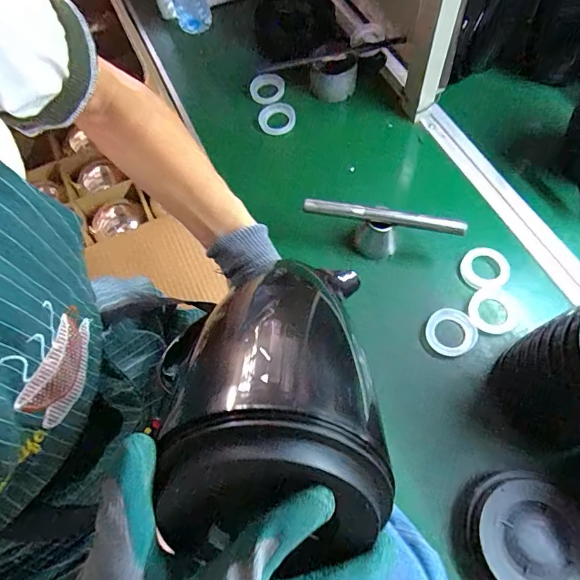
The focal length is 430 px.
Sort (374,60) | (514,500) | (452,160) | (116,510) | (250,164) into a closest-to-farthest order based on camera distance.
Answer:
(116,510) < (514,500) < (452,160) < (374,60) < (250,164)

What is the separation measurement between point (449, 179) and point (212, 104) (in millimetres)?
471

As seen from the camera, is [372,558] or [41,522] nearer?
[372,558]

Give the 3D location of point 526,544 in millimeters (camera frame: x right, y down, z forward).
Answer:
(227, 244, 415)

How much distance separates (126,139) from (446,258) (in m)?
0.418

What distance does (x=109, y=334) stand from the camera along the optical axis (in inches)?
16.75

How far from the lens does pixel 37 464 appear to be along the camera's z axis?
0.330m

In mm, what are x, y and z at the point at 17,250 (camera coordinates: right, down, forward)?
(-157, -22, 248)

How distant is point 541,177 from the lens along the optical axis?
0.641 meters

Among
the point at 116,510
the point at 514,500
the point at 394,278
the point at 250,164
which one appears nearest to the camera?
the point at 116,510

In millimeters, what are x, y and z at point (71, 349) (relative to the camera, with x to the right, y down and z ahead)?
(-161, 44, 317)

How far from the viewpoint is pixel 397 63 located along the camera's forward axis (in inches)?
28.73

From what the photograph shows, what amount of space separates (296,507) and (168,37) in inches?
36.00

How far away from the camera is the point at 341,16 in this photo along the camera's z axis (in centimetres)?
79.7

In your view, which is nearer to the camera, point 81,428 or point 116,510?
point 116,510

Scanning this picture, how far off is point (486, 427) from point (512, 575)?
0.456ft

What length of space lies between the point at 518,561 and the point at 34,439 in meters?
0.440

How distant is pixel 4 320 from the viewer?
24.9 cm

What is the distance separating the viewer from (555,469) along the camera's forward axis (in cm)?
44.0

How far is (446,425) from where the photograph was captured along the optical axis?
500 mm

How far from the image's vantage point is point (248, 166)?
2.691 ft

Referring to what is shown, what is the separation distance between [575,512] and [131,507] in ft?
1.420

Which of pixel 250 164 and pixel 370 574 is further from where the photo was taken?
pixel 250 164
